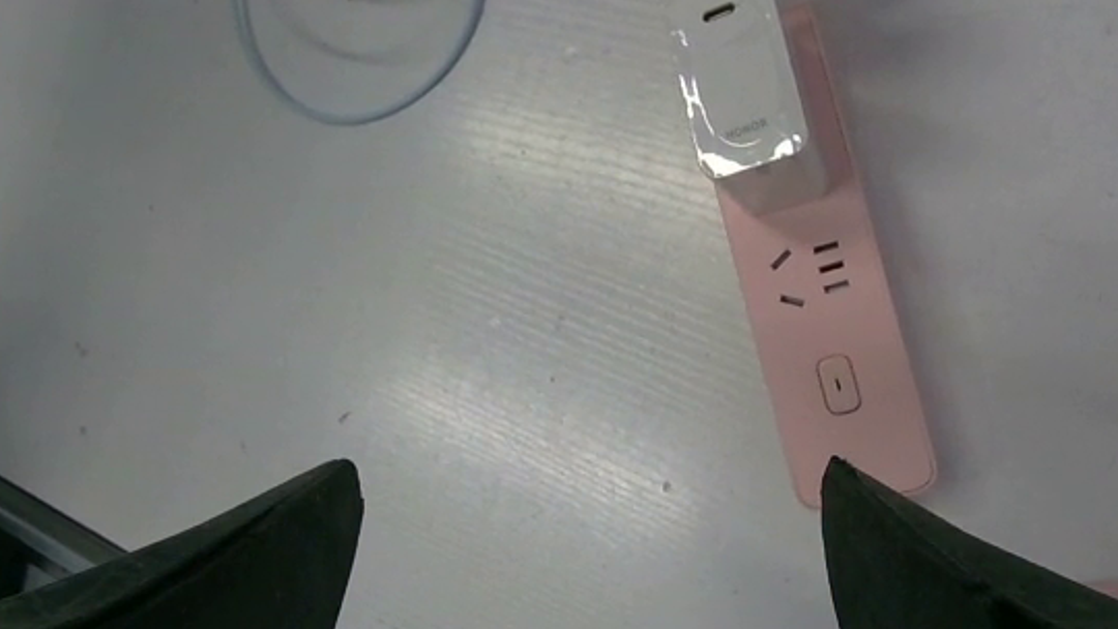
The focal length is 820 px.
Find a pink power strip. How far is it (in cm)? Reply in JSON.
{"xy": [812, 276], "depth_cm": 25.5}
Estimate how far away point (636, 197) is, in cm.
30.4
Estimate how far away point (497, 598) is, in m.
0.328
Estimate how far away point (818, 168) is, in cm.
23.1
